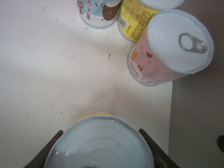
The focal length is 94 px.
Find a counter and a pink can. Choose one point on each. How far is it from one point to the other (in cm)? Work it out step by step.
Counter: pixel (154, 109), depth ~ 14.6 cm
Pink can: pixel (168, 58), depth ~ 9.9 cm
Gap across the image ~ 6.4 cm
Depth gap = 14.6 - 9.9 = 4.7 cm
Distance = sqrt(gap across the image**2 + depth gap**2) = sqrt(6.4**2 + 4.7**2) = 7.9 cm
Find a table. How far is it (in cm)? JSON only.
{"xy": [22, 72], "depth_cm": 14.1}
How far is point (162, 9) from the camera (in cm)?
11.5
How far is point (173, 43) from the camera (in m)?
0.10
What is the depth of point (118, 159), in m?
0.06
